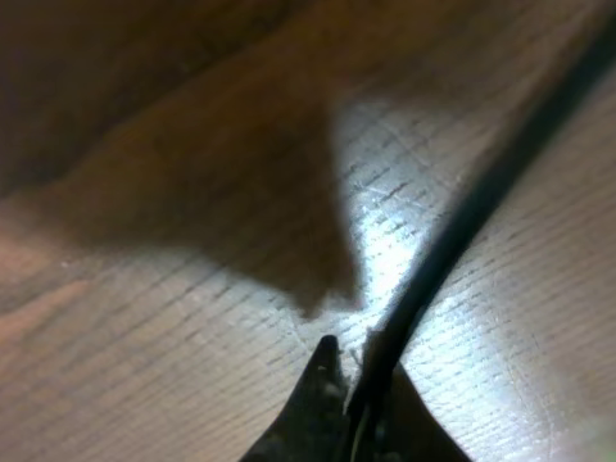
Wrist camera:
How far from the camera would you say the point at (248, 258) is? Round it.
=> The distance from the camera to the point at (248, 258) is 10 centimetres.
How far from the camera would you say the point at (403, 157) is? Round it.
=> The distance from the camera to the point at (403, 157) is 9 centimetres.
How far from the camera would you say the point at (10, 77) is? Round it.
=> The distance from the camera to the point at (10, 77) is 7 centimetres.
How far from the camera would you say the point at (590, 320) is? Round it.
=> The distance from the camera to the point at (590, 320) is 12 centimetres.
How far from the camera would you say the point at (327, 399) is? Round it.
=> The distance from the camera to the point at (327, 399) is 7 centimetres.
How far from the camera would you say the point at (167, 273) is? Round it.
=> The distance from the camera to the point at (167, 273) is 10 centimetres.
